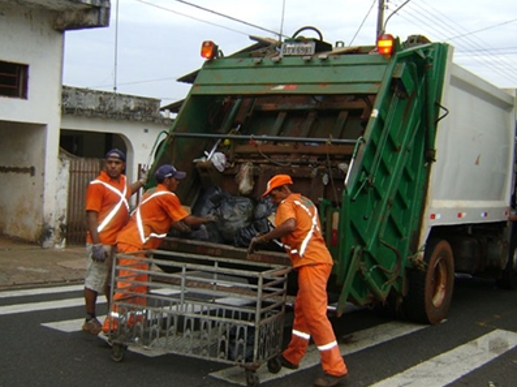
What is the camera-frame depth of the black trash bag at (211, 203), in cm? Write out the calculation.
Edges: (191, 213), (226, 192)
Real size parallel to the image plane ~ 38.4 cm
Apparent size = sqrt((226 - 191)**2 + (213 - 192)**2) = 41 px
Focal length ~ 690 px
Distance = focal length * real size / apparent size = 690 * 38.4 / 41 = 646.2 cm
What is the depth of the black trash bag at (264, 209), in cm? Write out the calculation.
Edges: (268, 197), (268, 218)
Real size parallel to the image plane ~ 19.3 cm
Apparent size = 218 - 197 = 21 px
Distance = focal length * real size / apparent size = 690 * 19.3 / 21 = 634.1 cm
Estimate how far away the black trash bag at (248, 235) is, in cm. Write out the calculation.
Edges: (254, 223), (234, 245)
Real size parallel to the image plane ~ 25.6 cm
Apparent size = sqrt((254 - 234)**2 + (245 - 223)**2) = 30 px
Distance = focal length * real size / apparent size = 690 * 25.6 / 30 = 588.8 cm
